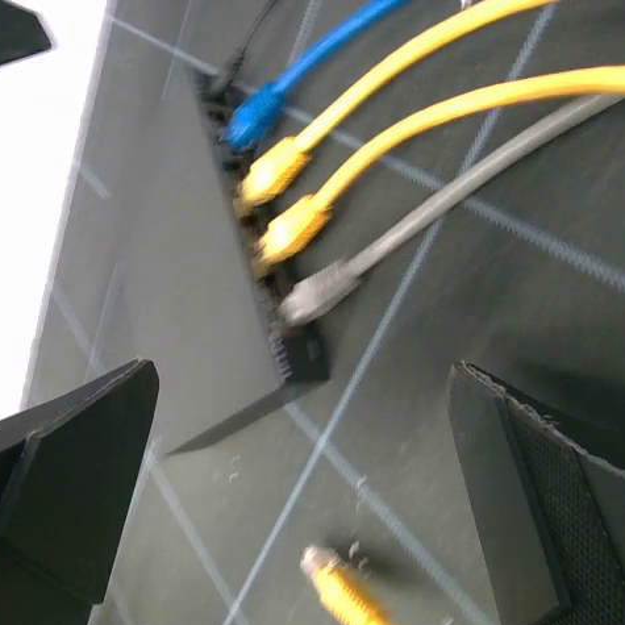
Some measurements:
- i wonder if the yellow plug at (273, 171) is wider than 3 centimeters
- no
